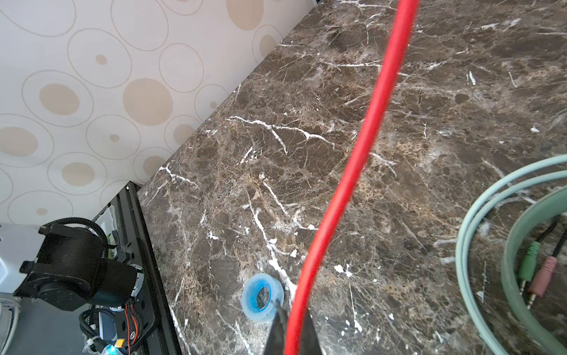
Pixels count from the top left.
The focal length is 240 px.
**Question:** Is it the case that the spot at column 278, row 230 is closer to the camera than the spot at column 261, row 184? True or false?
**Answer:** true

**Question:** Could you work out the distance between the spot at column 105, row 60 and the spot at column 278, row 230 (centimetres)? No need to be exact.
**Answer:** about 51 centimetres

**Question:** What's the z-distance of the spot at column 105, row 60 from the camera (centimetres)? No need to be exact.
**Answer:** about 52 centimetres

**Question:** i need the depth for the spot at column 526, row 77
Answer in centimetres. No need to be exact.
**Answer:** about 28 centimetres

